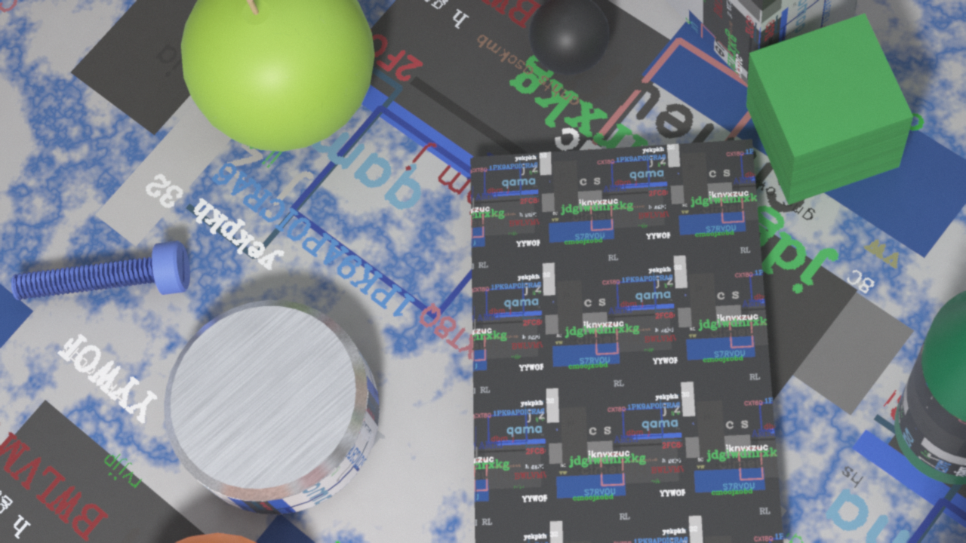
Question: What's the camera depth reading for the can at <272, 407>?
(A) 18.7 centimetres
(B) 66.2 centimetres
(C) 124.6 centimetres
(D) 35.2 centimetres
Answer: (B)

Question: What's the camera depth reading for the bolt at <111, 275>?
(A) 116.5 centimetres
(B) 71.3 centimetres
(C) 190.4 centimetres
Answer: (B)

Question: What's the camera depth reading for the block at <827, 108>?
(A) 66.1 centimetres
(B) 24.1 centimetres
(C) 109.3 centimetres
(D) 39.9 centimetres
Answer: (A)

Question: What's the camera depth reading for pixel <687, 359>?
(A) 38.5 centimetres
(B) 66.8 centimetres
Answer: (B)

Question: What's the camera depth reading for pixel <859, 145>?
(A) 136.3 centimetres
(B) 32.4 centimetres
(C) 66.5 centimetres
(D) 279.4 centimetres
Answer: (C)

